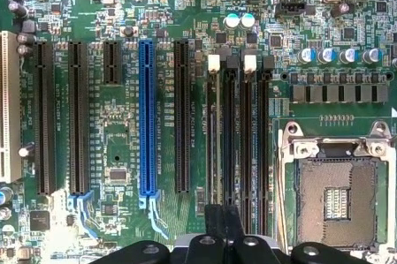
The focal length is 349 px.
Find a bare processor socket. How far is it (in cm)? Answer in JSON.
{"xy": [337, 193], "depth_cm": 21.5}
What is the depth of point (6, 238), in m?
0.210
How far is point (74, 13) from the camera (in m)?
0.209
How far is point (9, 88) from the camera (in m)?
0.196
